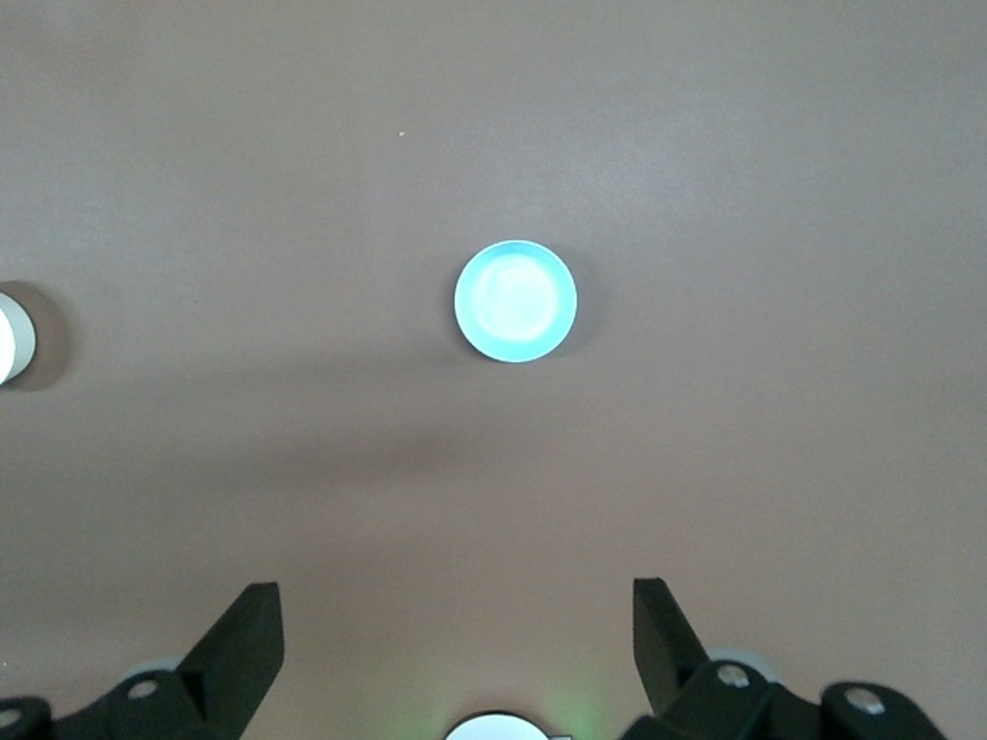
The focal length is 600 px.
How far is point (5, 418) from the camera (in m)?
0.657
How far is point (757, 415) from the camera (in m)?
0.647
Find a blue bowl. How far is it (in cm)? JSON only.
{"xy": [517, 301], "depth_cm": 61.2}
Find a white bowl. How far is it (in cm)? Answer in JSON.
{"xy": [13, 338], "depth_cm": 59.2}
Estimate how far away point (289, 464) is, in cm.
66.3
